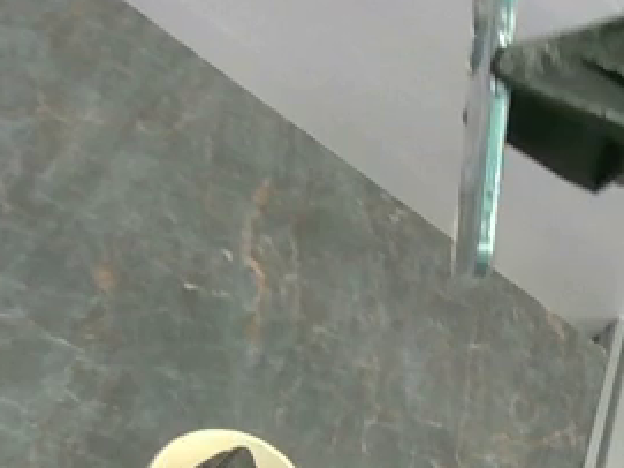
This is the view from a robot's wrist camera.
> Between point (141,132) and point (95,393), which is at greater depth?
point (141,132)
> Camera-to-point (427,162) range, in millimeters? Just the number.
832
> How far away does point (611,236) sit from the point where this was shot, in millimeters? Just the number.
802
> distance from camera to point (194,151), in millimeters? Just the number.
737
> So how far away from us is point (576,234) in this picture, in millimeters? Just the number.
810
